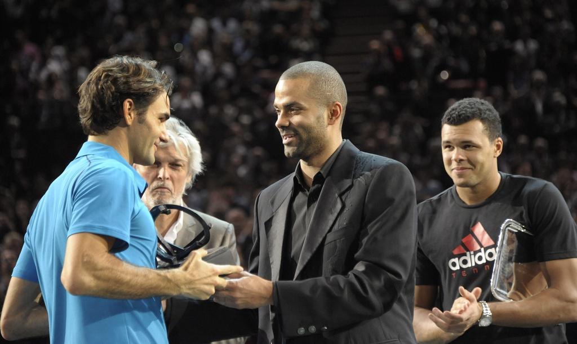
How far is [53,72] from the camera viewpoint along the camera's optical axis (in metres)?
25.0

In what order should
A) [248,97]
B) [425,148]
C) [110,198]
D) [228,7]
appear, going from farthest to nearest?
1. [228,7]
2. [248,97]
3. [425,148]
4. [110,198]

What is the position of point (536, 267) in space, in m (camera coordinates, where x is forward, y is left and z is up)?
(6.79, -1.21, -0.47)

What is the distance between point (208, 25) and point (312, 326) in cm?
2316

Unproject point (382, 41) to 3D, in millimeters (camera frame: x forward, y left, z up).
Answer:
(24437, -1661, 2301)

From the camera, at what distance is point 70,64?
2642cm

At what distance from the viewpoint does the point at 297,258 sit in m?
5.56

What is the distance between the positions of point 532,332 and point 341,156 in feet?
5.22

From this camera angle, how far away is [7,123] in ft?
78.5

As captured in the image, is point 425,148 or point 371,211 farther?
point 425,148

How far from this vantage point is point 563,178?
57.3 ft

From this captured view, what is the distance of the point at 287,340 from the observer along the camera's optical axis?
5.40 meters

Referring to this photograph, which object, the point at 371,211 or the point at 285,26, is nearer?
the point at 371,211

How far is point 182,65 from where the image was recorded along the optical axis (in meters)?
26.1

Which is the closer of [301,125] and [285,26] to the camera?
[301,125]

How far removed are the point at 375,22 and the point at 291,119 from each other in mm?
22615

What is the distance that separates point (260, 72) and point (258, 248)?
19566 mm

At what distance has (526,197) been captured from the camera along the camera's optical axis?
6.80 m

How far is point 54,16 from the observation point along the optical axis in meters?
29.2

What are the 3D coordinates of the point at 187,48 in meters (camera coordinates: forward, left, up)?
(26.78, 1.95, 2.39)

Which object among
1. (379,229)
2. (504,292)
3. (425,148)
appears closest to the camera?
(379,229)

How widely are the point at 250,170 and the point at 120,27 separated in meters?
8.04

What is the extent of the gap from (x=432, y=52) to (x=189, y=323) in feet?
56.5
